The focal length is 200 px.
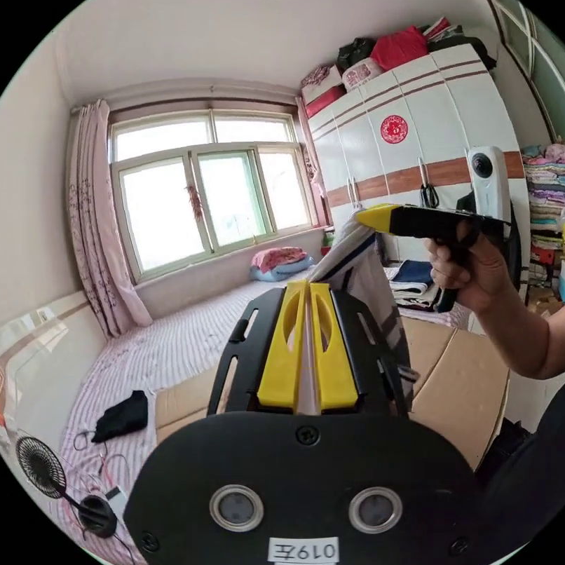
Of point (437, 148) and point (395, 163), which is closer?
point (437, 148)

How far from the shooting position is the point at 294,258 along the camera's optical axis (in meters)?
2.068

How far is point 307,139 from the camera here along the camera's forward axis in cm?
237.1

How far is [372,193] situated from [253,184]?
1555 mm

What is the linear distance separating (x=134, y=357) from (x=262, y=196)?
7.654 ft

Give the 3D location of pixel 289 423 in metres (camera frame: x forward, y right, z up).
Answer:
(0.049, 0.001, -0.041)

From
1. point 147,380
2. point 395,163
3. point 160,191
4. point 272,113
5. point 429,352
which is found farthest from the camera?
point 272,113

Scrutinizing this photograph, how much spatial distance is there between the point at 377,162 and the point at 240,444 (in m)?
2.330

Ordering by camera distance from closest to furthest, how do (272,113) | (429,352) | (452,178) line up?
(429,352) → (452,178) → (272,113)

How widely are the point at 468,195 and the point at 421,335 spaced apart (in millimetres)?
1398

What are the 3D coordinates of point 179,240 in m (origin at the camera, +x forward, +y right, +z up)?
(2.110, -1.209, 0.479)

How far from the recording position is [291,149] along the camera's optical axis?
2.642 metres

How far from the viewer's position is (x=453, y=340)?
19.69 inches

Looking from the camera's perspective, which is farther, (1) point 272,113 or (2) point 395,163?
(1) point 272,113

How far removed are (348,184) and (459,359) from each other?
2.240 m

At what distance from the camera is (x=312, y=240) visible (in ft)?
8.935

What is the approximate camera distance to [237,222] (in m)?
2.445

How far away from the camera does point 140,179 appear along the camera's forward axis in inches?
69.62

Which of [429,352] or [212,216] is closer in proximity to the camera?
[429,352]

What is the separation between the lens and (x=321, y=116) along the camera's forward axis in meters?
1.999

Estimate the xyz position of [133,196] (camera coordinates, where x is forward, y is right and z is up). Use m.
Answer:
(1.763, -1.712, 0.955)

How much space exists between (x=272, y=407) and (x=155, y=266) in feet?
8.015

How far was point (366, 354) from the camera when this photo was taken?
0.073m
